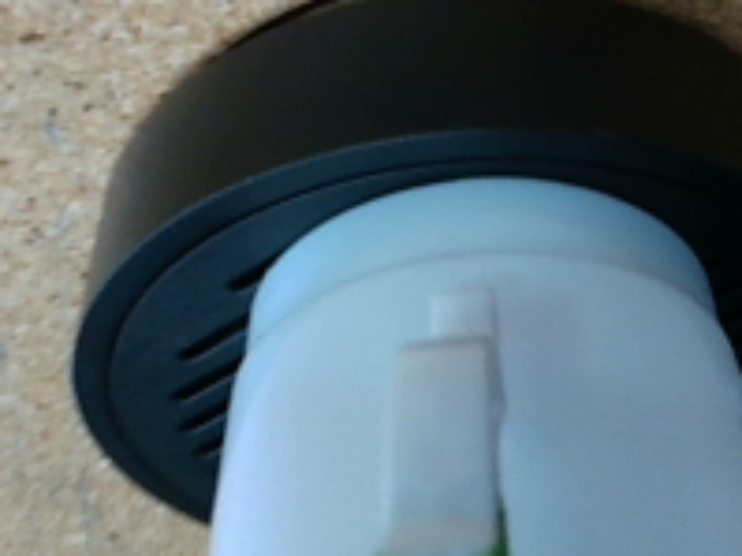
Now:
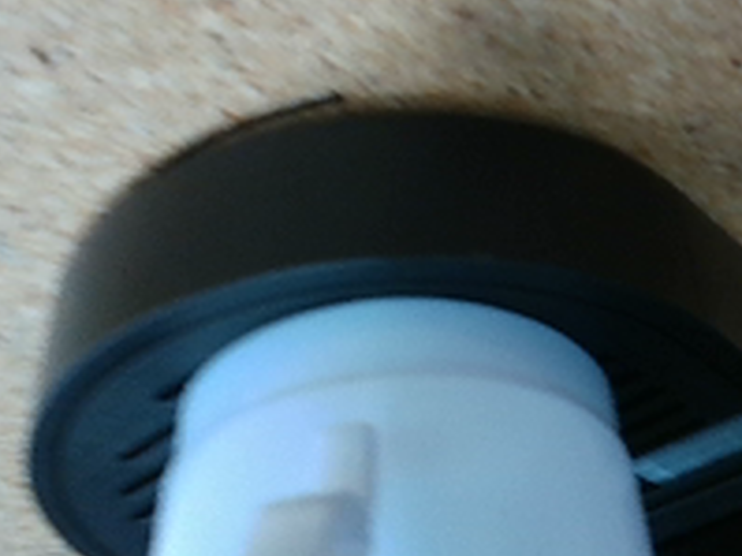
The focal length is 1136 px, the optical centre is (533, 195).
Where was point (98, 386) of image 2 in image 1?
[168, 270]
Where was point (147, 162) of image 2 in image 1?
[220, 36]
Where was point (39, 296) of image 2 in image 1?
[84, 188]
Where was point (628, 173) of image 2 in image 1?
[740, 69]
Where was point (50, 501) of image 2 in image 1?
[94, 406]
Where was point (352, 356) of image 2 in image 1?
[458, 239]
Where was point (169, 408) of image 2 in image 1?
[244, 297]
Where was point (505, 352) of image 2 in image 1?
[620, 244]
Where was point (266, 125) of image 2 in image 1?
out of view
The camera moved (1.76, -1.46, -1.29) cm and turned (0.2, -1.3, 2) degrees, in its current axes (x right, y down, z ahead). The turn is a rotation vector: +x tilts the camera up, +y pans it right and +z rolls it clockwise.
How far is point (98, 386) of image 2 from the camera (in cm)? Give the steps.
Same point in image 1: (168, 270)
Lens distortion: small
Without the rotation = (168, 270) rotated by (-0.2, 1.3, -2) degrees = (199, 286)
Parallax in x = 199 - 98 = 101 px
Pixels from centre = 199 - 533 = -334 px
Depth = (focal length * move right - pixels from centre * move ahead) / parallax = (1136 * 1.76 - (-334) * (-1.29)) / 101 = (1999.36 - 430.86) / 101 = 1568.5 / 101 = 15.5 cm
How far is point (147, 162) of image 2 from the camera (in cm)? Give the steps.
Same point in image 1: (220, 36)
Lens distortion: small
Without the rotation = (220, 36) rotated by (-0.2, 1.3, -2) degrees = (242, 51)
Parallax in y = 51 - 162 = -111 px
Pixels from centre = 51 - 195 = -144 px
Depth = (focal length * move down - pixels from centre * move ahead) / parallax = (1136 * (-1.46) - (-144) * (-1.29)) / (-111) = (-1658.56 - 185.76) / (-111) = -1844.32 / (-111) = 16.6 cm
